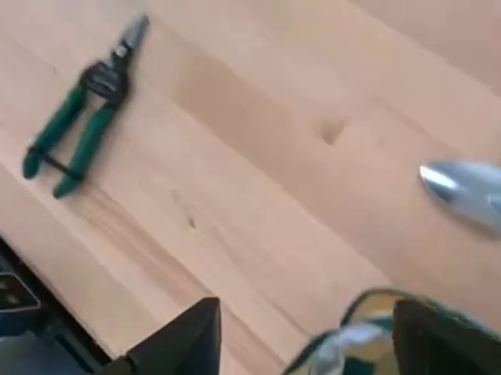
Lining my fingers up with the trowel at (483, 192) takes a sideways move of 0.128 meters to the right.
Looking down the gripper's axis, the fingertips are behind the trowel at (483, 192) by 0.186 meters.
